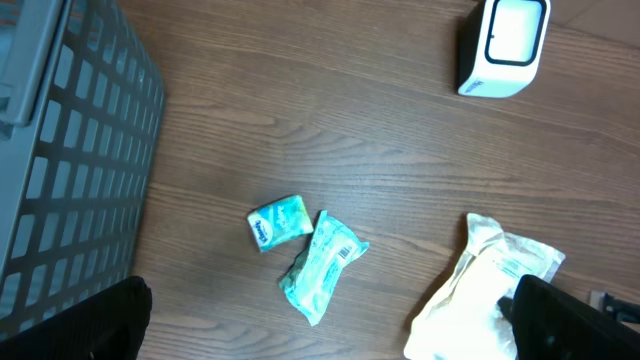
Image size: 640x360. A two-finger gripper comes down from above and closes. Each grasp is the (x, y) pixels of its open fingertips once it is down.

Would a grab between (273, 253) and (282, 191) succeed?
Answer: Yes

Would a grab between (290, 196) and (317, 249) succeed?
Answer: No

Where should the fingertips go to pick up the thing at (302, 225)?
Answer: [[270, 196], [290, 246]]

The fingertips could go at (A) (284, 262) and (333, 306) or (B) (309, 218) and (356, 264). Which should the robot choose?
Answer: A

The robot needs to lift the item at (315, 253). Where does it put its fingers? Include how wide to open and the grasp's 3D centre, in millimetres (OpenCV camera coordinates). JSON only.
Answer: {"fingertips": [[295, 248], [342, 281]], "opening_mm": 78, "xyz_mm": [-4, 113, 438]}

